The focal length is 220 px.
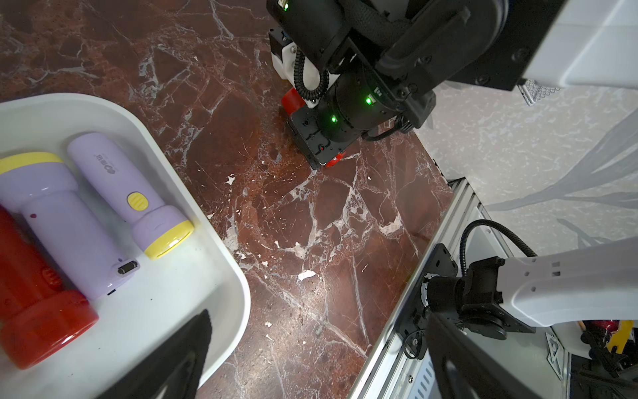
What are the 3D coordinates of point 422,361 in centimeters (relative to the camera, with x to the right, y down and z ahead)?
(17.5, 25.5, 37.2)

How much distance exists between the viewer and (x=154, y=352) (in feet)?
0.23

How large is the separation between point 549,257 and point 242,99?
0.44 metres

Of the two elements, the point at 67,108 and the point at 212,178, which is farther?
the point at 212,178

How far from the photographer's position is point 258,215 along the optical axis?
0.985 ft

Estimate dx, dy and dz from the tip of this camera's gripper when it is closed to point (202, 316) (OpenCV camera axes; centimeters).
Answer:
(-4.7, -0.6, -0.5)

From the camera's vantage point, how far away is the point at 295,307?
29.6 centimetres

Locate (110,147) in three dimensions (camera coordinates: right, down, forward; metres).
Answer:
(-0.193, -0.044, 0.208)

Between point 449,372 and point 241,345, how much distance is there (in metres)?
0.24

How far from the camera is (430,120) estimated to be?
56.0cm

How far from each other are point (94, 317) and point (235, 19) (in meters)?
0.40

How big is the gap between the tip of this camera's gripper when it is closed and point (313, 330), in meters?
0.24

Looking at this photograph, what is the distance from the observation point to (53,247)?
0.581ft

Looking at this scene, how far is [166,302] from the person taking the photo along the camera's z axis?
0.23m

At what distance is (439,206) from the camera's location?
1.651ft

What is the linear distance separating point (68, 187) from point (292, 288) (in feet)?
0.80

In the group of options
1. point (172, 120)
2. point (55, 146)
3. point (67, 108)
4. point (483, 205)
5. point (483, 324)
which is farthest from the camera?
point (483, 205)

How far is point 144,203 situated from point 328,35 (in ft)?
0.68

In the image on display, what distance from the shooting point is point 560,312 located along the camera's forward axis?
9.94 inches

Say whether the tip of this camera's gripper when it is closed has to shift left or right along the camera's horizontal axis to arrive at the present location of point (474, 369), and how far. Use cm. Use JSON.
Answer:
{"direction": "right", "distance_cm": 4.7}

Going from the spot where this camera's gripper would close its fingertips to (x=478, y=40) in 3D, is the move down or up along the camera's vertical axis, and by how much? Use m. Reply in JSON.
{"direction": "up", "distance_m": 0.124}

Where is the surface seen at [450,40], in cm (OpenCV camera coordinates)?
(6.8, -7.6, 11.5)

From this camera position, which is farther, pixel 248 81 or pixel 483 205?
pixel 483 205

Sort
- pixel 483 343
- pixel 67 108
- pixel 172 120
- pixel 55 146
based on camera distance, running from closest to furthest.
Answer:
pixel 67 108
pixel 55 146
pixel 172 120
pixel 483 343

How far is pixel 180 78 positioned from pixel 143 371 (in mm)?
323

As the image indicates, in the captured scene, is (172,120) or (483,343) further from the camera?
(483,343)

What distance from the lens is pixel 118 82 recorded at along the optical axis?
0.26 meters
